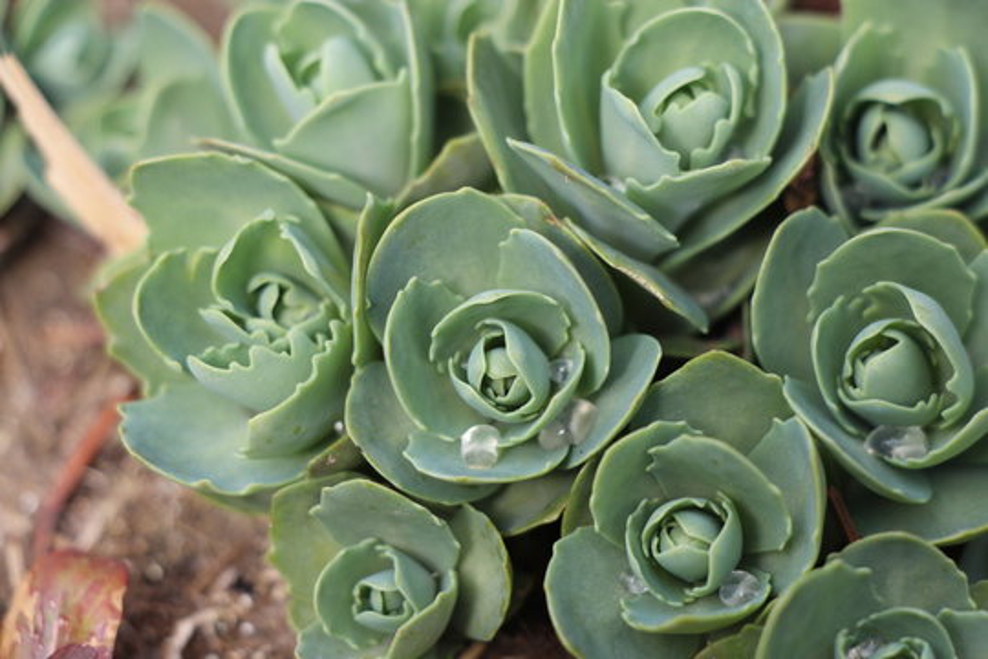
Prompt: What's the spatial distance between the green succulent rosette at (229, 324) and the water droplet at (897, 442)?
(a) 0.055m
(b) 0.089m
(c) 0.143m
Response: (b)

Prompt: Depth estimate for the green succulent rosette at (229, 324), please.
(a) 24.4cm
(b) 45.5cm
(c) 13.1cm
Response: (a)

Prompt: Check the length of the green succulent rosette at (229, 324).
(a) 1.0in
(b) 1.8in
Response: (b)

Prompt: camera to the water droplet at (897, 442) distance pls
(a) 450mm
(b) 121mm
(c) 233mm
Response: (c)

